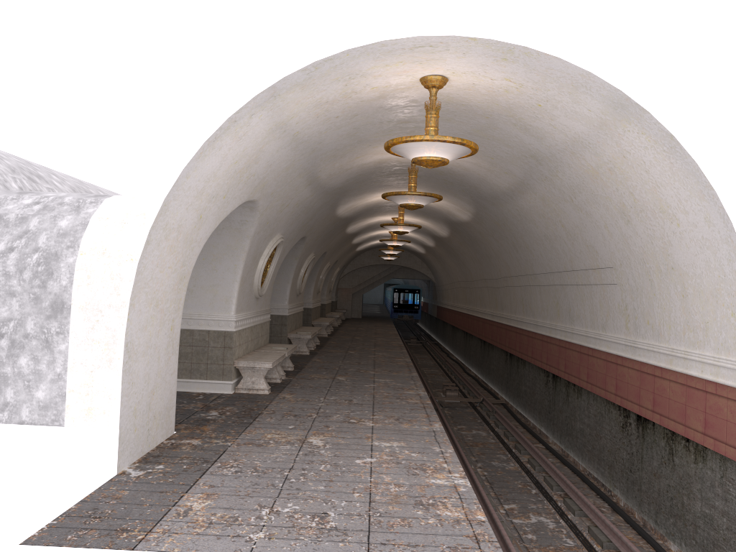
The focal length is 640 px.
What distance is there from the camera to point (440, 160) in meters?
6.65

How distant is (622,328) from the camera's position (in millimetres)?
8665

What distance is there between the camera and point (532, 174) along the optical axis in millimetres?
9272

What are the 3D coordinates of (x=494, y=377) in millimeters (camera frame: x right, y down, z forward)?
(3626, 2924, 18323)

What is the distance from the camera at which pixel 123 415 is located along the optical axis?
5701 mm

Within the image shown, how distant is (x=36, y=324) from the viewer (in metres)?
7.32

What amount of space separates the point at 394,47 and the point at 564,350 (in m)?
7.23

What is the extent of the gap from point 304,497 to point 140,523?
1302 millimetres

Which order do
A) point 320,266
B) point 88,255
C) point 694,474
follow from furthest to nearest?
1. point 320,266
2. point 88,255
3. point 694,474

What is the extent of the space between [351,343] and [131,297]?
14498 mm

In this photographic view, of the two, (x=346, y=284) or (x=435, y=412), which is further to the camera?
(x=346, y=284)

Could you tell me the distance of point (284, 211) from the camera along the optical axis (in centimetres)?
1064

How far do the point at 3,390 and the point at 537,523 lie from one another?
6619mm

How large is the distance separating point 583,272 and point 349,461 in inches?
212

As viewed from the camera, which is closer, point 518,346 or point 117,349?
point 117,349

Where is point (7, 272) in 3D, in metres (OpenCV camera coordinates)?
(-4.17, -0.05, 7.37)

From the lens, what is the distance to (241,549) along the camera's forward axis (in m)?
4.16

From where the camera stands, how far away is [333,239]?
1967 cm

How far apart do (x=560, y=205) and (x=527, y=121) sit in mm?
2300

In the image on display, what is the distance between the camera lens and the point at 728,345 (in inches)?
239

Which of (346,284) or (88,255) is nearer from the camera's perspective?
(88,255)

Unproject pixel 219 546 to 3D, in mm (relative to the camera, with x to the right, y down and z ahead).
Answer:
(-974, 1776, 4183)

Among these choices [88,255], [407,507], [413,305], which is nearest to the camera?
[407,507]
